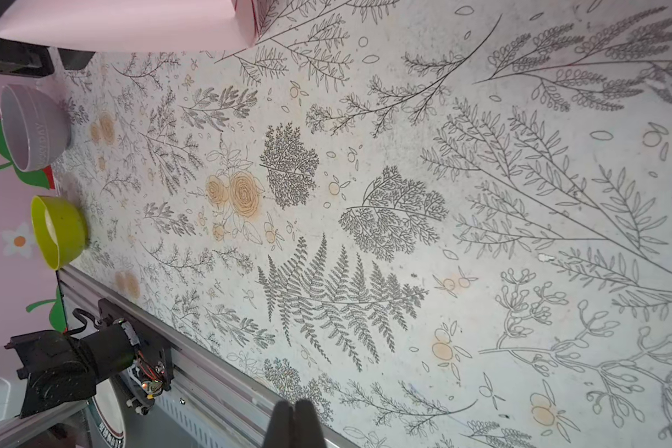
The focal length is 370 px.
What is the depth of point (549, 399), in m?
0.201
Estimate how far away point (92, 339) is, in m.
0.504
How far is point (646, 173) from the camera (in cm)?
15.8
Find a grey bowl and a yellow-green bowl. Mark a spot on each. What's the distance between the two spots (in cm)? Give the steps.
Grey bowl: pixel (37, 126), depth ~ 50.6 cm
Yellow-green bowl: pixel (55, 230), depth ~ 54.8 cm
Difference in the image plane ~ 13.5 cm
Depth difference = 54.8 - 50.6 = 4.2 cm
Distance = sqrt(difference in the image plane**2 + depth difference**2) = sqrt(13.5**2 + 4.2**2) = 14.1 cm
